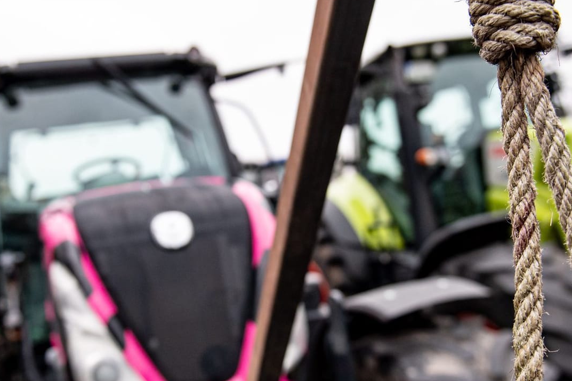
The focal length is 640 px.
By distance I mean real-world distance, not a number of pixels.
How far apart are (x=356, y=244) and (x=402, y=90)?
1236 millimetres

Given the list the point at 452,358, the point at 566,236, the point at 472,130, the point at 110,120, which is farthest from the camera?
the point at 472,130

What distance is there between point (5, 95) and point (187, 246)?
57.6 inches

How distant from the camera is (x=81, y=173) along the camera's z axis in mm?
2810

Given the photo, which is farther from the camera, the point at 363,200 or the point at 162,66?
the point at 363,200

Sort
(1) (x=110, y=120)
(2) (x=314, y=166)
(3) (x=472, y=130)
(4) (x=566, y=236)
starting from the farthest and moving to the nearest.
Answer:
(3) (x=472, y=130) → (1) (x=110, y=120) → (2) (x=314, y=166) → (4) (x=566, y=236)

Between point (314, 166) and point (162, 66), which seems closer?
point (314, 166)

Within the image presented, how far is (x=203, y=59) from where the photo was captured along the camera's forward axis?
10.1ft

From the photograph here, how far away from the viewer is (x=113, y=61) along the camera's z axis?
2936 millimetres

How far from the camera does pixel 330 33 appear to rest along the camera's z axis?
3.39 ft

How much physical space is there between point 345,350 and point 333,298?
0.74ft

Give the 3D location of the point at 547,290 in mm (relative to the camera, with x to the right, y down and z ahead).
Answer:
(1310, 503, 3181)

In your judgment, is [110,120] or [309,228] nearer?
[309,228]

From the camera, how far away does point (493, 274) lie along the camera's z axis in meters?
3.49

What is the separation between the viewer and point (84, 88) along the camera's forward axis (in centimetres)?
293

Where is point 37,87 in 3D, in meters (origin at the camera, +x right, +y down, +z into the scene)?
(-1.14, -0.47, 2.93)

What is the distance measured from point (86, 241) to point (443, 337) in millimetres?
1443

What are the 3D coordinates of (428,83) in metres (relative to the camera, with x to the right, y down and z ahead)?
(1.07, -0.80, 4.88)

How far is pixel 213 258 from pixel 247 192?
1.13 ft

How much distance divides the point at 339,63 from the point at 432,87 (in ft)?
13.4

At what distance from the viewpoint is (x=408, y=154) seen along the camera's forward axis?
484cm

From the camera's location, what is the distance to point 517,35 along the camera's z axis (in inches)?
30.6

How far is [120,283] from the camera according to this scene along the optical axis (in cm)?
187
